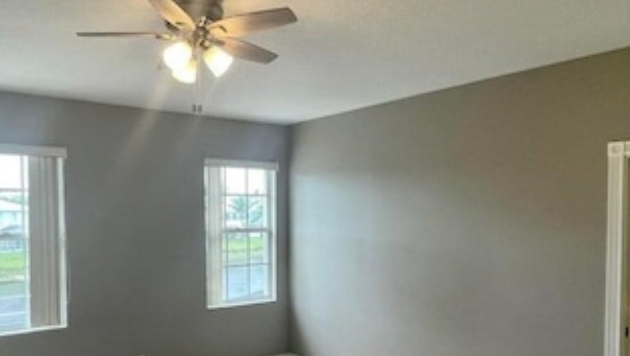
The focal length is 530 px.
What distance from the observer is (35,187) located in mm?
4215

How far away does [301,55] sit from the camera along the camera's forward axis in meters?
3.45

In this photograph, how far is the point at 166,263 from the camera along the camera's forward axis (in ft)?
16.0

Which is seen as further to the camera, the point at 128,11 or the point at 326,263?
the point at 326,263

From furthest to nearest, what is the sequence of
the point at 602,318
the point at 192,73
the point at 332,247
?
the point at 332,247 > the point at 602,318 > the point at 192,73

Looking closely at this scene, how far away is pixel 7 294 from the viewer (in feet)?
13.1

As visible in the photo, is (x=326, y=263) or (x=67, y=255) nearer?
(x=67, y=255)

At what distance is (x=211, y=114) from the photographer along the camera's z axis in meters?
5.26

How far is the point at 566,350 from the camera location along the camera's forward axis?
11.7 feet

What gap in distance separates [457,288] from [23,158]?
3.68m

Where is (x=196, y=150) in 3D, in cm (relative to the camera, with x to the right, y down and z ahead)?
(-119, -25, 519)

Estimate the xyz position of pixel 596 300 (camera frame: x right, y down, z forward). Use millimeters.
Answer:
(1754, 788, 3437)

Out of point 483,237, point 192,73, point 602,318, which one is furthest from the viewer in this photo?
point 483,237

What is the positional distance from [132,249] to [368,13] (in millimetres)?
3065

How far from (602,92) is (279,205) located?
3.25 metres

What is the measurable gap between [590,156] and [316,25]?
1.97 meters

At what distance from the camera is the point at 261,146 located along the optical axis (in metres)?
5.72

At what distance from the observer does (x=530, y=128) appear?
388cm

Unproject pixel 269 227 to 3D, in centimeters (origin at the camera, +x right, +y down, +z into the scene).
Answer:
(-53, 57, 583)

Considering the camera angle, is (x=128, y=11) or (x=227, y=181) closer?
(x=128, y=11)

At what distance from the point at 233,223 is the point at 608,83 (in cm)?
351

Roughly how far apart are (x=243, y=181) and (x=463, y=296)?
2622 mm

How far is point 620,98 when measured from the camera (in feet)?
11.4
